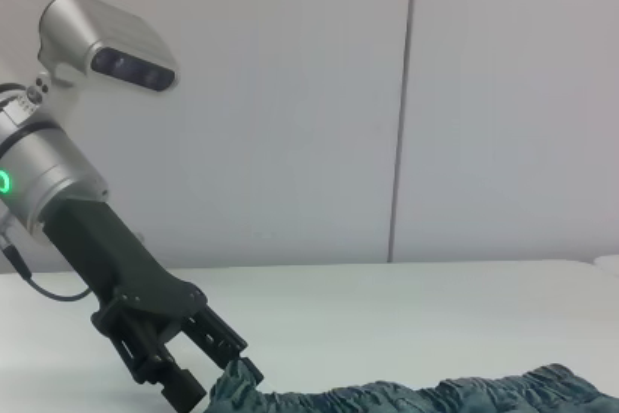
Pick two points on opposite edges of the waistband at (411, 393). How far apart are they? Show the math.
Actual span ~ 23.4 cm
Edge pixels: (213, 390), (598, 396)
Span in pixels = sqrt((598 - 213)**2 + (396 - 390)**2) = 385 px
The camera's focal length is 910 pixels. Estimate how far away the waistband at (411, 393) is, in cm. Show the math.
Depth = focal length * actual span / span in pixels = 910 * 23.4 / 385 = 55.3 cm
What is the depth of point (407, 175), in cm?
84.6
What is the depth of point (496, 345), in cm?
67.5
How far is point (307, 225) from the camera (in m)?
0.861
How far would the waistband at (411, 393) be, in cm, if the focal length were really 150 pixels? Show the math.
Depth = focal length * actual span / span in pixels = 150 * 23.4 / 385 = 9.1 cm
